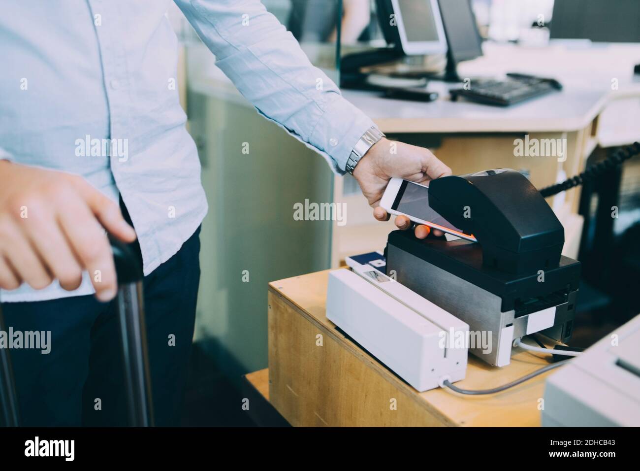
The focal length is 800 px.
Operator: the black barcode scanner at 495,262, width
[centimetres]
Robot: About 15.0 cm.
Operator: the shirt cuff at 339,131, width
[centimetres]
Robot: About 5.7 cm.
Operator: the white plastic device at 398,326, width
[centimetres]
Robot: About 7.5 cm.
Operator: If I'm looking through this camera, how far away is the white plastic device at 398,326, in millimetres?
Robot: It's 786 mm away.
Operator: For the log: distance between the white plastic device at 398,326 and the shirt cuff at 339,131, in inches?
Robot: roughly 12.3 in
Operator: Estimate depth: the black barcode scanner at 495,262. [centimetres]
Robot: Looks like 81.1 cm.
